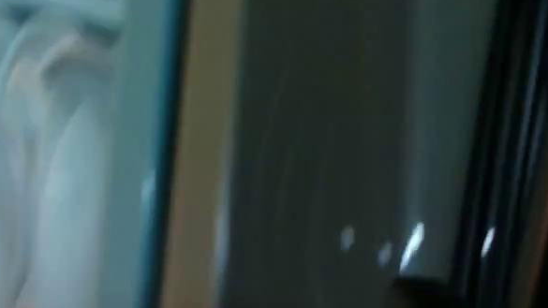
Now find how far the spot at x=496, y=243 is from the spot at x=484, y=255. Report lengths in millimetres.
4 mm
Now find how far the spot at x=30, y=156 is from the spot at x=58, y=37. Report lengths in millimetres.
45 mm
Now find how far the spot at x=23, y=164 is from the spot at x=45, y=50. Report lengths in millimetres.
42 mm
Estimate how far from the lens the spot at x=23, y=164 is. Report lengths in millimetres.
262 mm
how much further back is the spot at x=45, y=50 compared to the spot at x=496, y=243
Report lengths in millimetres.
52 mm
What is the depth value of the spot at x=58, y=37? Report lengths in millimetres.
280 mm
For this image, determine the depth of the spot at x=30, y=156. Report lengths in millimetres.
262 mm
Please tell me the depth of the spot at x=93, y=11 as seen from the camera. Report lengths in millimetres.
289 mm
